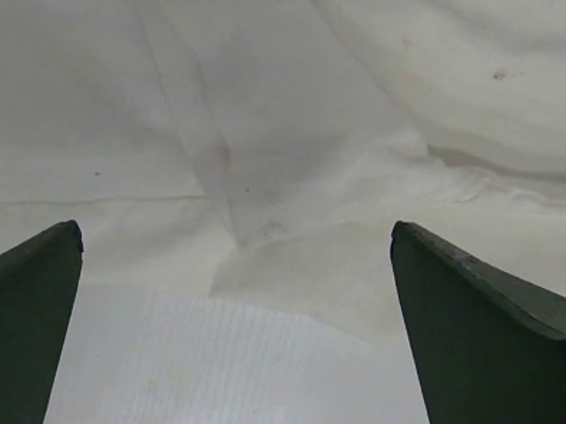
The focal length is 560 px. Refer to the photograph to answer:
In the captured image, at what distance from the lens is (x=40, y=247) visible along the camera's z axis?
120 mm

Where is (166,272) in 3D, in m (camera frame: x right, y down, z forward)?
(-0.050, 0.026, 0.241)

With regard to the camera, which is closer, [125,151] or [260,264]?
[125,151]

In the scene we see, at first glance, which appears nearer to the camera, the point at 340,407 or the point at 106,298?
the point at 106,298

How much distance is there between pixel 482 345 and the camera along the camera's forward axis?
99 millimetres

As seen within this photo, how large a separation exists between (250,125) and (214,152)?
0.02 m

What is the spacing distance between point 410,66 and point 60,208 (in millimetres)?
153

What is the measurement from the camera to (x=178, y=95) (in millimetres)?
216

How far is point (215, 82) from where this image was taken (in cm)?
21.6

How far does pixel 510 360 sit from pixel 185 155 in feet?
0.53

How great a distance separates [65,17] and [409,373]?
0.21 m

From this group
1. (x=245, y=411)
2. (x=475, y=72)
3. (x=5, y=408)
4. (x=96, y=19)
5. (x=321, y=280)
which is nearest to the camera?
(x=5, y=408)

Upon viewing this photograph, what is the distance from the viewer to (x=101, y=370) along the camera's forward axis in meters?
0.26

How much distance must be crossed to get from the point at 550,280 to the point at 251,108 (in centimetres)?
15.5

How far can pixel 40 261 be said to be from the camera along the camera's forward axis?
0.12 meters

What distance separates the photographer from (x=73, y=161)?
221 mm

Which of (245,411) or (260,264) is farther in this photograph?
(245,411)

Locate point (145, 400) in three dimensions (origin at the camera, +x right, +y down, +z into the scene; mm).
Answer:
(-64, 87, 264)

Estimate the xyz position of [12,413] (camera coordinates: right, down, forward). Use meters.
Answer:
(-0.051, 0.038, 0.104)

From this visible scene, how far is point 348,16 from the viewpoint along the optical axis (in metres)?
0.21

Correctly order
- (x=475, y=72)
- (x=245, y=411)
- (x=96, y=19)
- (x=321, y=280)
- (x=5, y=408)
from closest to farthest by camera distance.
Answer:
(x=5, y=408), (x=96, y=19), (x=475, y=72), (x=321, y=280), (x=245, y=411)

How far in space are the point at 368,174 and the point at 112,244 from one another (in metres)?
0.11

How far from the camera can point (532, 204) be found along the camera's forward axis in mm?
249
